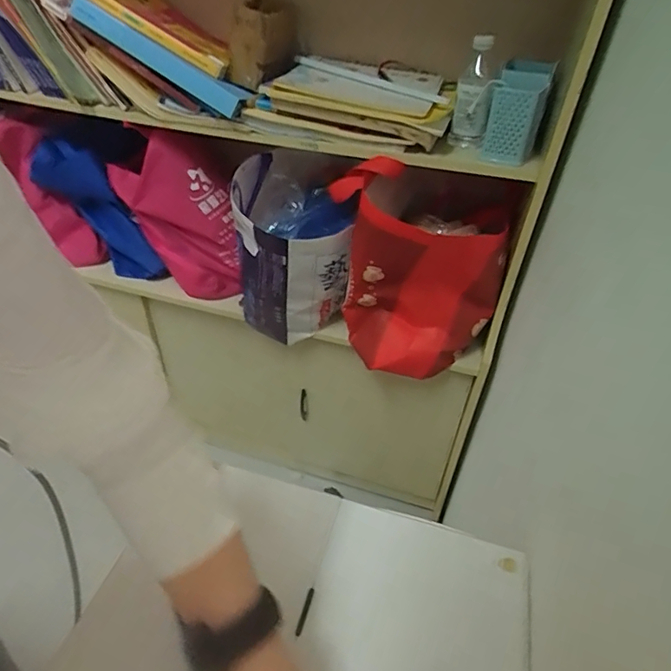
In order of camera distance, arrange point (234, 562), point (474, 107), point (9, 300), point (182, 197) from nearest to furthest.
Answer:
point (9, 300), point (234, 562), point (474, 107), point (182, 197)

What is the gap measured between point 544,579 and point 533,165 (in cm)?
74.9

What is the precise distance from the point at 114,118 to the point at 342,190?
0.477 m

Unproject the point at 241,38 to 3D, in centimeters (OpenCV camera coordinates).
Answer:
(-16.1, -50.8, 82.6)

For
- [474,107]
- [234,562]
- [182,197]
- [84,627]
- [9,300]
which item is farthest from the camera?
[182,197]

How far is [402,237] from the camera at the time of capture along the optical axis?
0.778m

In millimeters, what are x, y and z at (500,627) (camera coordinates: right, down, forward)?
(152, 268, 446)

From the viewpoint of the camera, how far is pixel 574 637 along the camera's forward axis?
89.0 centimetres

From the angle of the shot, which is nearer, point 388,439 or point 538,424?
point 538,424

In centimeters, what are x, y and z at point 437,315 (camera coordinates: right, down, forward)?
(19.6, -3.8, 92.7)

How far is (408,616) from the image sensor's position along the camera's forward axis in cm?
47.1

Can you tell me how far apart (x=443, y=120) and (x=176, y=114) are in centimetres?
49.0

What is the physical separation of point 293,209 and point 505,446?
0.610 meters

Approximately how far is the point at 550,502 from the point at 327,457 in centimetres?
56.4

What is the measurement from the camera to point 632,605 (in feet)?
2.756

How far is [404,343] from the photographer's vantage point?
95.2cm

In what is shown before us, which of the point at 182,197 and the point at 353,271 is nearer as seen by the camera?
the point at 353,271

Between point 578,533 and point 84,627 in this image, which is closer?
point 84,627

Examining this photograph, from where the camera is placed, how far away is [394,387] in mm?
1109

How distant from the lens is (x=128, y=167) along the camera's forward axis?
3.415 feet

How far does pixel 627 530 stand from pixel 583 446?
0.544 ft

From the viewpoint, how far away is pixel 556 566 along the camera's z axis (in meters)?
0.896

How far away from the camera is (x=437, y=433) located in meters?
1.115
